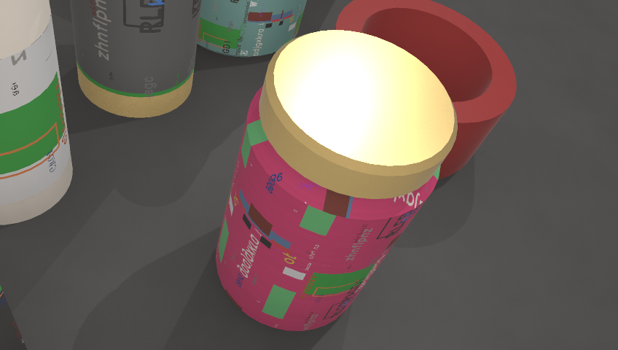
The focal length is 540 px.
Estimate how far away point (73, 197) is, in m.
0.242
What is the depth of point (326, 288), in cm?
19.4
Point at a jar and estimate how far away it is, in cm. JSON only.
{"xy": [329, 174], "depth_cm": 14.9}
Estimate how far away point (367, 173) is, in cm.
14.6
